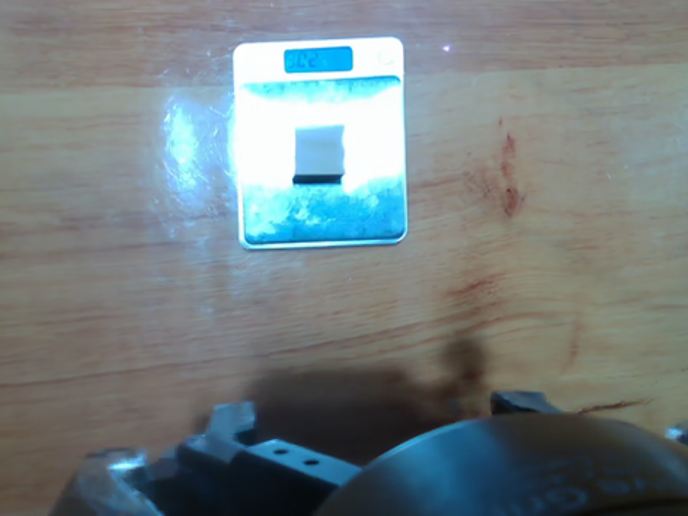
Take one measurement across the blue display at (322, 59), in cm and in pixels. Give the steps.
True span ≈ 4.2 cm
Edges: (285, 62), (352, 58)
Apparent span = √((352 - 285)² + (62 - 58)²) = 67 px
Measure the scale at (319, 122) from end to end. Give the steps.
True span ≈ 12.8 cm
Edges: (316, 40), (320, 245)
Apparent span = √((320 - 316)² + (245 - 40)²) = 205 px
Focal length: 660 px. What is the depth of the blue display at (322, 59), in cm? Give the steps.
Distance from the camera = focal length · true span / apparent span = 660 · 4.2 / 67 = 41.4 cm
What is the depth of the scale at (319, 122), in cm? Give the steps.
Distance from the camera = focal length · true span / apparent span = 660 · 12.8 / 205 = 41.2 cm
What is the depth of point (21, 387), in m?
0.428
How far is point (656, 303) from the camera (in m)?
0.426
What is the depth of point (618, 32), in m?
0.421
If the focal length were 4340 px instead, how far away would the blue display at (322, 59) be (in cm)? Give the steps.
Distance from the camera = focal length · true span / apparent span = 4340 · 4.2 / 67 = 272.1 cm
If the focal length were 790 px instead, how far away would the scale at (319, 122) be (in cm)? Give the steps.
Distance from the camera = focal length · true span / apparent span = 790 · 12.8 / 205 = 49.3 cm
